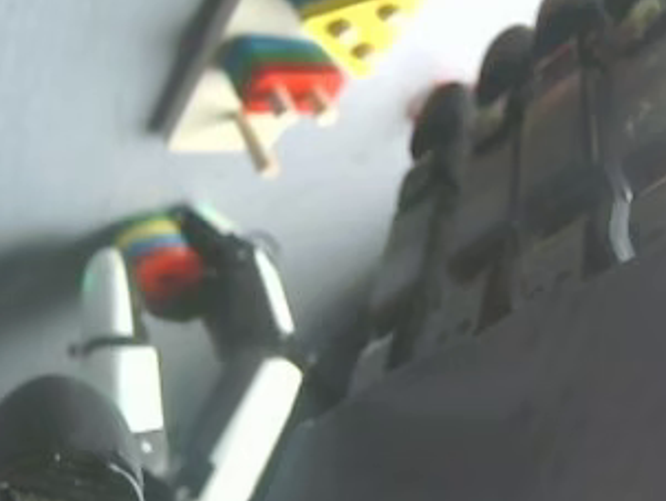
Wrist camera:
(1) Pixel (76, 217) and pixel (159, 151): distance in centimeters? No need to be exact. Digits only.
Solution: 6
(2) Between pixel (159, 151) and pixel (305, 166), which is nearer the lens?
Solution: pixel (159, 151)
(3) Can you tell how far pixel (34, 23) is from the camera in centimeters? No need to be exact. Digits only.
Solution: 26
